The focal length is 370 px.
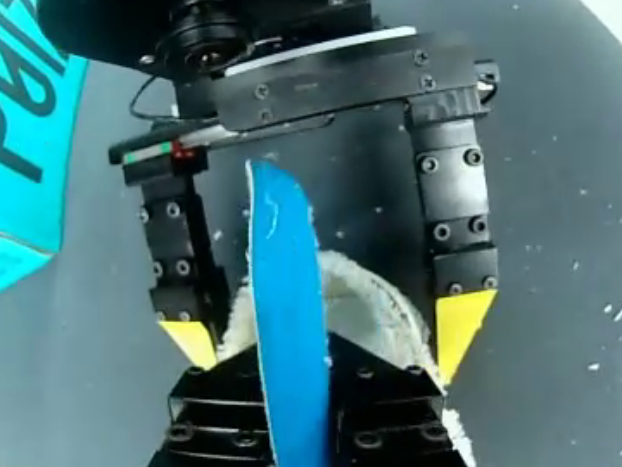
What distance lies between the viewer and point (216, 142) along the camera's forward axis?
0.119m

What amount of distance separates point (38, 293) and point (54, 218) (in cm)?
5.8

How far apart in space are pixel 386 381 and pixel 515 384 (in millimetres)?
79

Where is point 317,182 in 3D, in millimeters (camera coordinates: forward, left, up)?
(172, -3, 24)

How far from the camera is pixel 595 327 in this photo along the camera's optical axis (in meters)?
0.119

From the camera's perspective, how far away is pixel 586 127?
142 millimetres

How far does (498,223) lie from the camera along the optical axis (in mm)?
144

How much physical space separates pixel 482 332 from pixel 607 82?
15.9 centimetres

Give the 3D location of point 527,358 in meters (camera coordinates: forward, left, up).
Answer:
(0.125, -0.089, -0.053)

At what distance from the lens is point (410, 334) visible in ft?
0.394

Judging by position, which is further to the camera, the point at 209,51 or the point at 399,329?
the point at 399,329

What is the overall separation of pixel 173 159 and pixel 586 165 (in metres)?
0.182

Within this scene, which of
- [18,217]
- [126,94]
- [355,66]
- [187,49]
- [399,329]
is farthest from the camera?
[126,94]

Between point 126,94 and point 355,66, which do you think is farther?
point 126,94

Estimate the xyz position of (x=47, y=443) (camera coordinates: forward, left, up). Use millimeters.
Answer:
(173, 181, -151)

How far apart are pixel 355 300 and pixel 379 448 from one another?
0.066 metres

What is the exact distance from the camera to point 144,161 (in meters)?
0.118

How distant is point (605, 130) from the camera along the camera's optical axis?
13.8 cm

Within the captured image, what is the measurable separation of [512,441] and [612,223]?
0.106 m

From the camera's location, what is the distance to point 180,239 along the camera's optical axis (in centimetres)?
12.1

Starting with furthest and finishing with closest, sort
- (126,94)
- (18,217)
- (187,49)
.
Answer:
(126,94) > (18,217) > (187,49)

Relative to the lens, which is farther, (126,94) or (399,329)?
(126,94)

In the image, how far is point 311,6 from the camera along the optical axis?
0.237 feet
